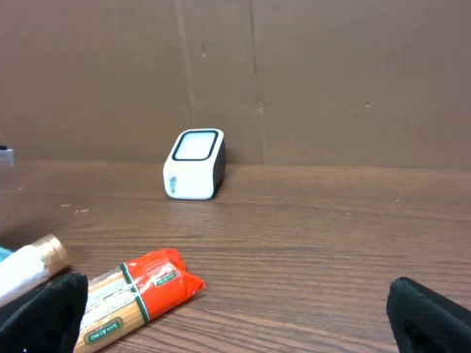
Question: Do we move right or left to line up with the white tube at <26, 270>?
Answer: Left.

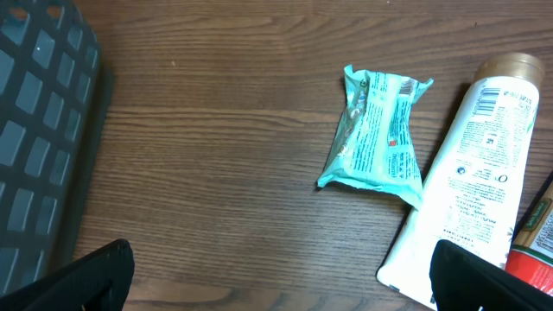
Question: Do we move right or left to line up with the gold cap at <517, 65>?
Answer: Right.

